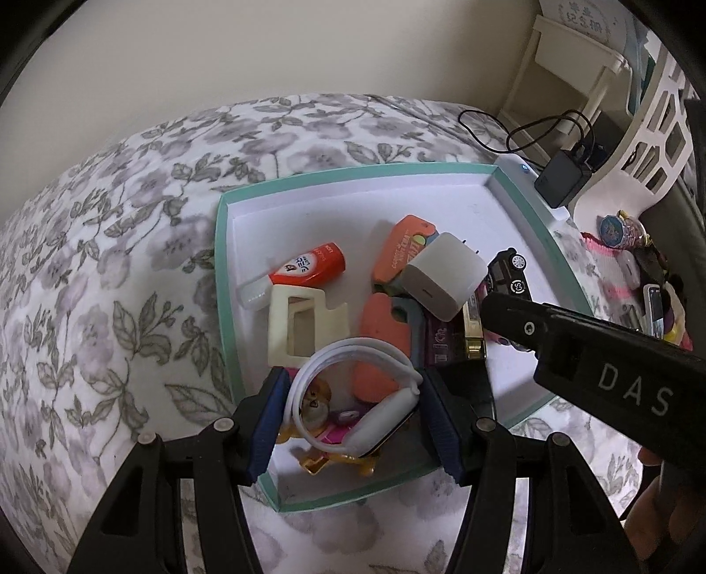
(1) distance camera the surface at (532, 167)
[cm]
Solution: 30.8
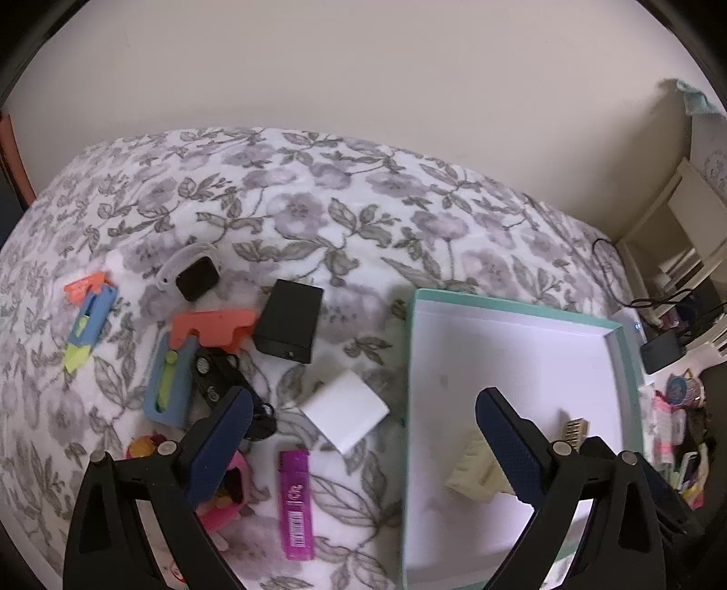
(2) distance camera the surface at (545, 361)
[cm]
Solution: 22.5
